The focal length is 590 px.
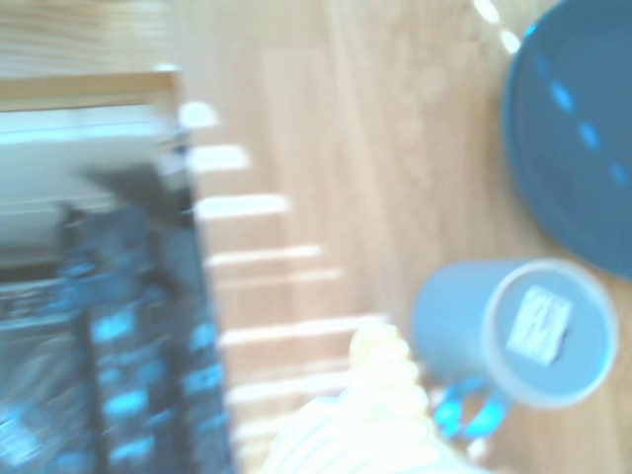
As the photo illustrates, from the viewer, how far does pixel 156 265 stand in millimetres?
419

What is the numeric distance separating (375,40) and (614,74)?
7.00 inches

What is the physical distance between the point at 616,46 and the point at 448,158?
15.5 centimetres

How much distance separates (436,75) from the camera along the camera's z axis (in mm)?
396

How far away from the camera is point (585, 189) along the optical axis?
0.410 metres

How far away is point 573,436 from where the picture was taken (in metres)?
0.399

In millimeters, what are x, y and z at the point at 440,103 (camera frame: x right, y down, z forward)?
(78, -91, 395)

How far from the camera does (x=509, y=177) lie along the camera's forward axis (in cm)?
40.3

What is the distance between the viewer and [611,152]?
1.376ft

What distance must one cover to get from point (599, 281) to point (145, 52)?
333mm

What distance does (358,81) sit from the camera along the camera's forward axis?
38.2 cm

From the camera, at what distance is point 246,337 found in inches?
13.83

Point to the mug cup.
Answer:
(457,321)

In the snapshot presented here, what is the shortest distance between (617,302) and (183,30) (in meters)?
0.340

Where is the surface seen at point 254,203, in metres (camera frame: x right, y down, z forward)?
(-0.042, -0.022, 0.359)

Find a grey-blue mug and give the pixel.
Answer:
[513, 330]
